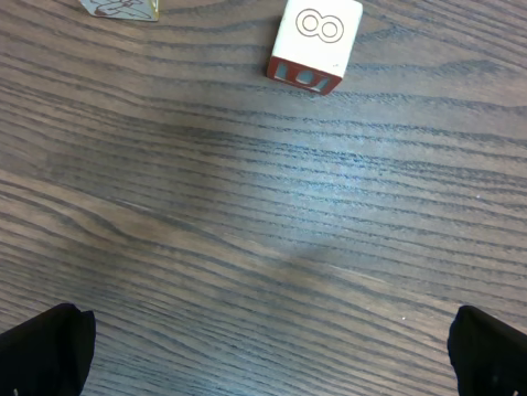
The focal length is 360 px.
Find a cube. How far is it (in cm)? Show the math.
Pixel: (319, 25)
Opposite edges: (279, 30), (350, 51)
Apparent size = √((350 - 279)² + (51 - 30)²) = 74 px
Physical size ≈ 2.9 cm
Depth = focal length · physical size / apparent size = 360 · 2.9 / 74 = 14.1 cm
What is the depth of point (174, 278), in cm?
17.1
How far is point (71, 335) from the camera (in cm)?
8.6
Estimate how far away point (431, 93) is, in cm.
17.6
